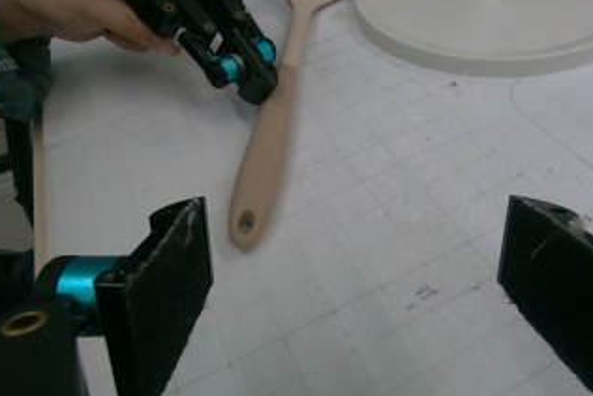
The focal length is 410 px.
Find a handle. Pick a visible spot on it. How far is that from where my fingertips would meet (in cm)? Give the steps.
Where the fingertips would meet: at (345, 229), depth ≈ 11.2 cm
Handle: at (256, 184), depth ≈ 20.9 cm
Ahead = object depth - fingertip depth = 20.9 - 11.2 = 9.7 cm
Right of the fingertips ≈ -3.8 cm
Down from the fingertips ≈ -1.7 cm
Straight-line distance = √(ahead² + right² + down²) = √(9.7² + (-3.8)² + (-1.7)²) = 10.6 cm
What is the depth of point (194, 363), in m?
0.173
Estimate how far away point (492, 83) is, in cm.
25.5
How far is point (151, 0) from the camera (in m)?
0.222
